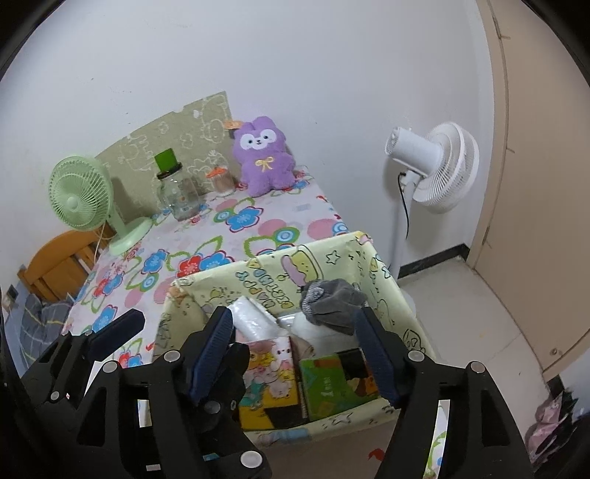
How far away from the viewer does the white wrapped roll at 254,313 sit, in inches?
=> Its depth is about 8.1 inches.
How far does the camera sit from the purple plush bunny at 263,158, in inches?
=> Around 19.9 inches.
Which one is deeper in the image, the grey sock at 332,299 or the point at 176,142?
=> I think the point at 176,142.
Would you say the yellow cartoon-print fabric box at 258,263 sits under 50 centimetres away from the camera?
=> Yes.
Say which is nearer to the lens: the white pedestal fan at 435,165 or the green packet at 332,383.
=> The green packet, it seems.
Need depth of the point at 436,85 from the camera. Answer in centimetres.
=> Looks like 51.4 centimetres.
